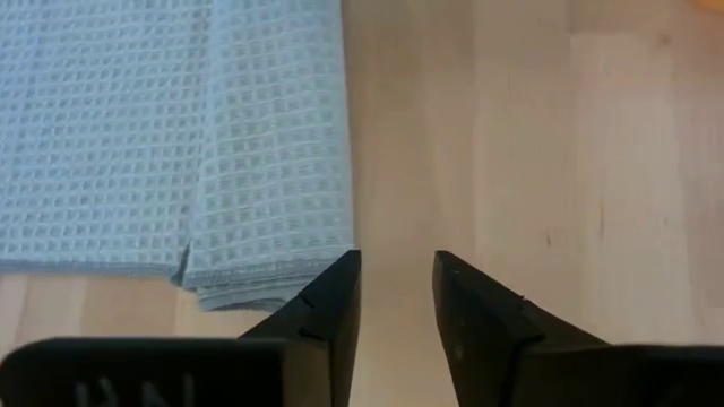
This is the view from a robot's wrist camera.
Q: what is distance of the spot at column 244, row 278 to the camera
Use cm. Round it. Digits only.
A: 15
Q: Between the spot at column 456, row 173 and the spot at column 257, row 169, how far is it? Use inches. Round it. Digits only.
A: 4
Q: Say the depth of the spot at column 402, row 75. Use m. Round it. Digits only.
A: 0.19
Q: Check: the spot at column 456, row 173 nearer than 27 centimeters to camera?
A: yes
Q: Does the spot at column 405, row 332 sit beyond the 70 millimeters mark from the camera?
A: yes
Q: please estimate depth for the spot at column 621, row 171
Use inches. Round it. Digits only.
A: 7
